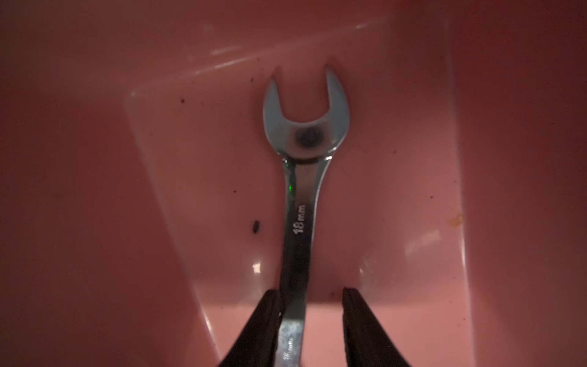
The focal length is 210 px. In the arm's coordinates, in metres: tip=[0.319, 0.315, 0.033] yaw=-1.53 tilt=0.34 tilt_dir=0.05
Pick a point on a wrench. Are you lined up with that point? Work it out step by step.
Wrench: pixel (305, 139)
Where the gripper would land: (299, 293)
Error right in the picture ≈ 0.003 m
Error up in the picture ≈ 0.069 m
Picture right, in the arm's axes = (cos(yaw), sin(yaw)) = (cos(-1.53), sin(-1.53)) = (0.041, -0.999)
Picture up, in the arm's axes = (-sin(yaw), cos(yaw)) = (0.999, 0.041)
Move = error right × picture right + error up × picture up = 0.003 × (0.041, -0.999) + 0.069 × (0.999, 0.041) = (0.069, 0.000) m
Goal = tip + move = (0.319, 0.315) + (0.069, 0.000) = (0.388, 0.315) m
Length of the move = √(0.069² + 0.000²) = 0.069 m
Lined up (within 0.02 m)? 0.069 ≥ 0.02, so no
